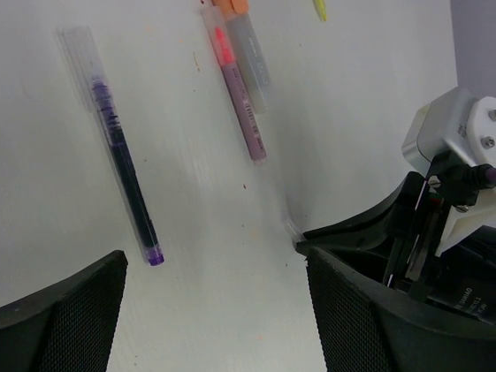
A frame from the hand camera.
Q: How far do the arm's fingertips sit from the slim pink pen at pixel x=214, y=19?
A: ~7.3 in
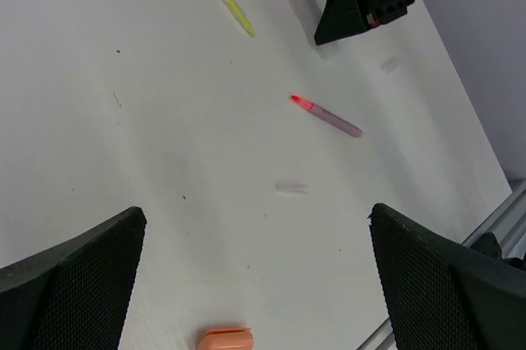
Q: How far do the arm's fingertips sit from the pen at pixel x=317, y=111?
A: ~12.4 in
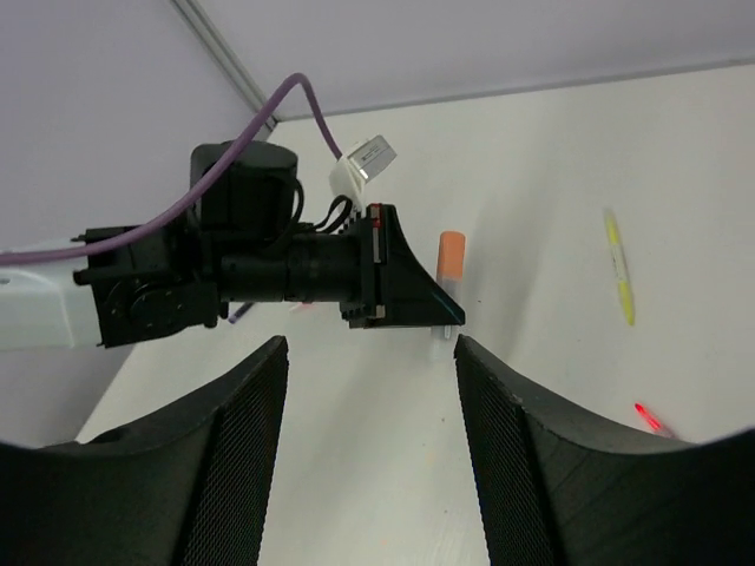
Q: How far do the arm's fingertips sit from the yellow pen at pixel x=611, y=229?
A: ~17.1 in
